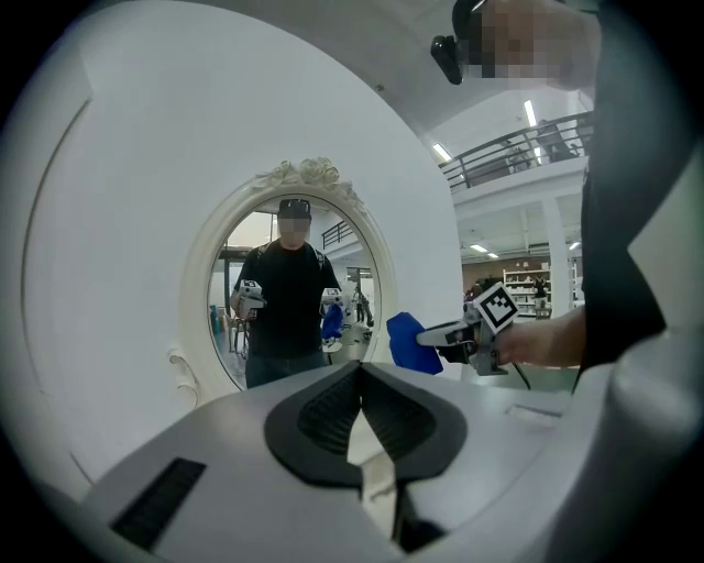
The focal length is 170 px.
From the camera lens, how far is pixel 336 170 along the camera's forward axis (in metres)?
0.38

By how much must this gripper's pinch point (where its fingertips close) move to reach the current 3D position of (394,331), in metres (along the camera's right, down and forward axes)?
(0.073, 0.050, 0.219)

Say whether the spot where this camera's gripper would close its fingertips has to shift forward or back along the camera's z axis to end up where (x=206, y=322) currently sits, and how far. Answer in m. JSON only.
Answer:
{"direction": "forward", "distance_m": 0.135}

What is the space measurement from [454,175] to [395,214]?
10.752 feet

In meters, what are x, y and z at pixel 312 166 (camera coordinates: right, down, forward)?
(-0.101, -0.276, 0.345)

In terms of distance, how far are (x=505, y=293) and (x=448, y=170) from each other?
3581mm

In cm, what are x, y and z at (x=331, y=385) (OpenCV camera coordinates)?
(-1.2, 5.3, 7.6)

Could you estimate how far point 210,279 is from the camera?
0.26m

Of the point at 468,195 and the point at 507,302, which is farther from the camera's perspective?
the point at 468,195

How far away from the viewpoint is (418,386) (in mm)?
71

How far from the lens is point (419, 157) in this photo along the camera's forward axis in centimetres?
78.5

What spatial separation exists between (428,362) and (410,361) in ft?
0.11

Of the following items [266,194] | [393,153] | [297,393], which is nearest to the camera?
[297,393]

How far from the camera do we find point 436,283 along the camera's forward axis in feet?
2.39

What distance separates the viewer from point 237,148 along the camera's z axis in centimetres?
27.9

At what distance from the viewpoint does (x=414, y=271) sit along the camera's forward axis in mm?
610

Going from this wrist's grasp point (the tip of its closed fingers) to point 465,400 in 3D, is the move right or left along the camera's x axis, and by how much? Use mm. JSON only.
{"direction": "right", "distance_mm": 39}

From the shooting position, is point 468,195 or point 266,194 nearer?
point 266,194

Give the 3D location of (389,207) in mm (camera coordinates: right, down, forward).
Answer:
(122, -263, 549)

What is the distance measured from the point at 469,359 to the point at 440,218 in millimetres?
826

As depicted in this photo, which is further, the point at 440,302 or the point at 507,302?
the point at 440,302

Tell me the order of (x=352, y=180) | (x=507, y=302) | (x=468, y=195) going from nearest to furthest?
(x=507, y=302)
(x=352, y=180)
(x=468, y=195)

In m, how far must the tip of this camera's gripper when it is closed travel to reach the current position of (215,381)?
0.32

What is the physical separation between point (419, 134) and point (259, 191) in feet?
16.16

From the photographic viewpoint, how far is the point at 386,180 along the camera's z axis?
55.5 centimetres

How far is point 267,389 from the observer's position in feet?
0.22

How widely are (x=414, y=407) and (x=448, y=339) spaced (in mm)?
246
